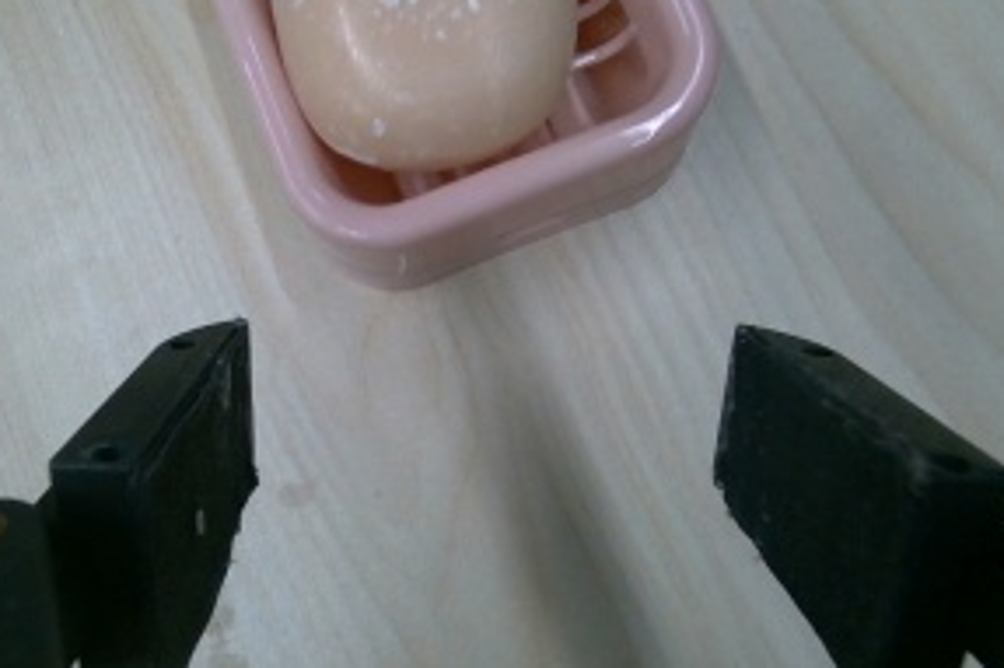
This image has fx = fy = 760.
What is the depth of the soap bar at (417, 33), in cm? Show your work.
Physical span ≈ 5.3 cm
Edge pixels: (278, 33), (571, 33)
Span in pixels = 571 - 278 = 293 px
Depth = focal length × physical span / span in pixels = 760 × 5.3 / 293 = 13.7 cm
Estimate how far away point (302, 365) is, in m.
0.169
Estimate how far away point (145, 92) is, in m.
0.181
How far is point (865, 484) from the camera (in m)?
0.071
